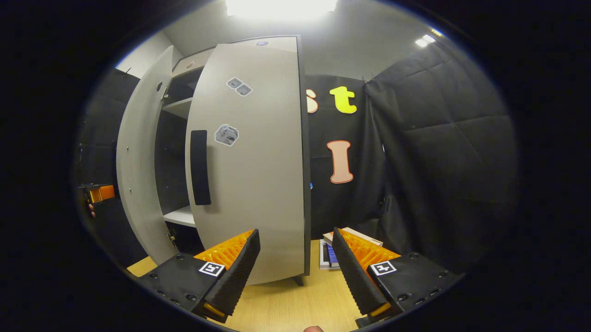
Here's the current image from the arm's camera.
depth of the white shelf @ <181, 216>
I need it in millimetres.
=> 379 millimetres from the camera.
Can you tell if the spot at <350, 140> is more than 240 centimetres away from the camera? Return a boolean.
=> False
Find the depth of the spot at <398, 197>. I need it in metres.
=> It's 0.794 metres away.
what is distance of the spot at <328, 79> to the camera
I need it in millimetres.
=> About 1007 millimetres from the camera.
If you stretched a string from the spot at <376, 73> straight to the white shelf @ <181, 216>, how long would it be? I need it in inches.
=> Roughly 66.6 inches.
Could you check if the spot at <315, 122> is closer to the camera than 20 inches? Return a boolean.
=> False
